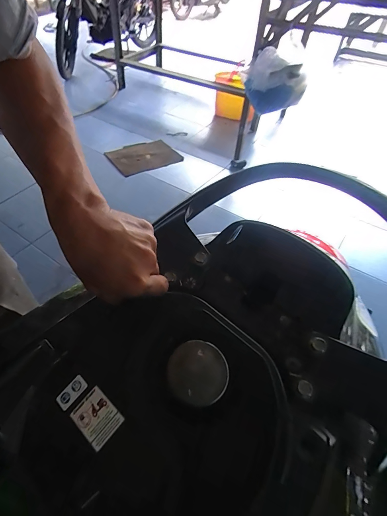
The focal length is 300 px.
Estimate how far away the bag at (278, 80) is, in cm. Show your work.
Opposite edges: (270, 46), (270, 113)
Real span ≈ 33.1 cm
Apparent span = 113 − 46 = 67 px
Distance from the camera = focal length × real span ÷ apparent span = 300 × 33.1 ÷ 67 = 148.2 cm
